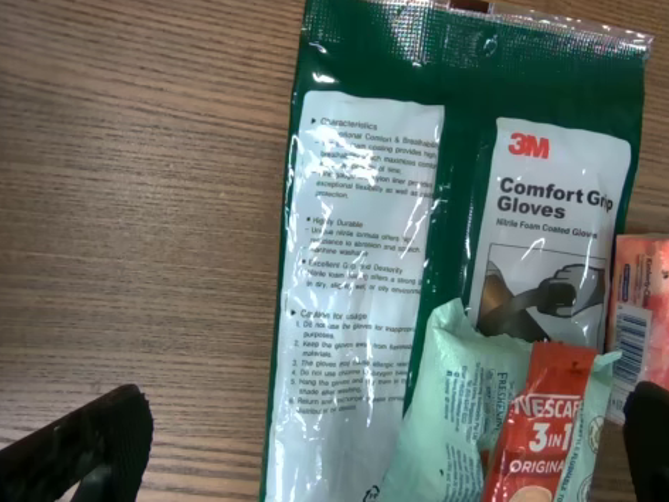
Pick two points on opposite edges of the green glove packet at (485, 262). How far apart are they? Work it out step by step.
True span ≈ 12.5 cm
Opposite edges: (281, 239), (607, 276)
Apparent span = √((607 - 281)² + (276 - 239)²) = 328 px
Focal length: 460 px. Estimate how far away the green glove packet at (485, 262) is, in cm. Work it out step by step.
Distance = focal length · true span / apparent span = 460 · 12.5 / 328 = 17.5 cm
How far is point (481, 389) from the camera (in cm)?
13.6
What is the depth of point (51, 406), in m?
0.169
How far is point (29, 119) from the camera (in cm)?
16.1
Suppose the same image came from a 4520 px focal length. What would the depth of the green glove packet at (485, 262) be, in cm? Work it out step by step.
Distance = focal length · true span / apparent span = 4520 · 12.5 / 328 = 172.3 cm
